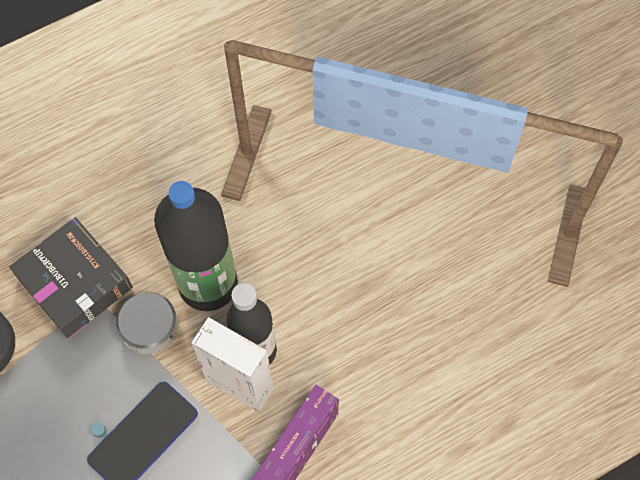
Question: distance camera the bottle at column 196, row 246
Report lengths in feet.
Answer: 4.5ft.

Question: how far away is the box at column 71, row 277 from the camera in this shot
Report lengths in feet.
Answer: 5.1ft.

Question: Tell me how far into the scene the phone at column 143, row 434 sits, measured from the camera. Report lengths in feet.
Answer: 5.0ft.

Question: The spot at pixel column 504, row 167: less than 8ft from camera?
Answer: Yes.

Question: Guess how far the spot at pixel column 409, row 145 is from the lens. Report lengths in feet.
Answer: 4.9ft.

